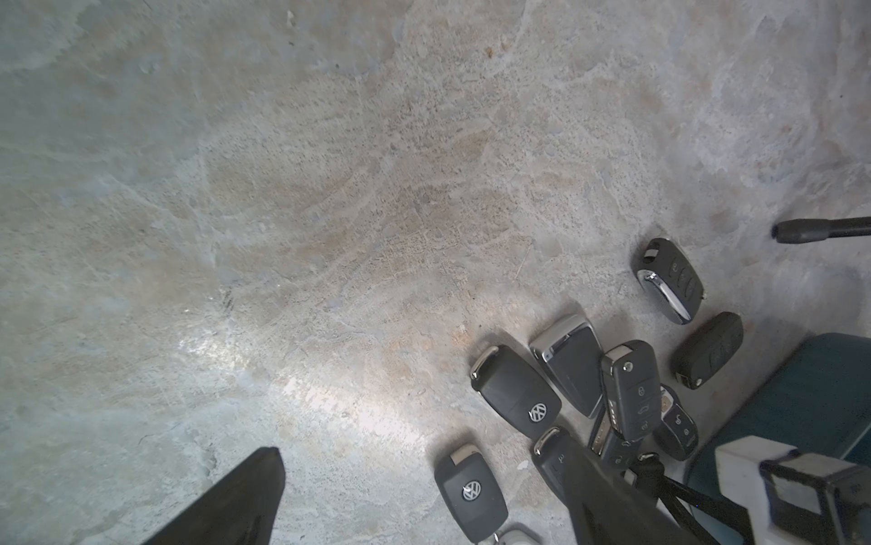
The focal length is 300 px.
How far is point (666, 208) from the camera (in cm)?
20.8
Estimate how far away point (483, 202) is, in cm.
16.6
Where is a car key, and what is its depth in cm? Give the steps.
Position in the image: (515, 390)
Endpoints: (496, 411), (534, 370)
Size in pixels = √((534 - 496)² + (411 - 370)²) = 56 px
True size ≈ 3.2 cm
Distance from the camera = focal length × true size / size in pixels = 300 × 3.2 / 56 = 17.1 cm
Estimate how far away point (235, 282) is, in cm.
13.6
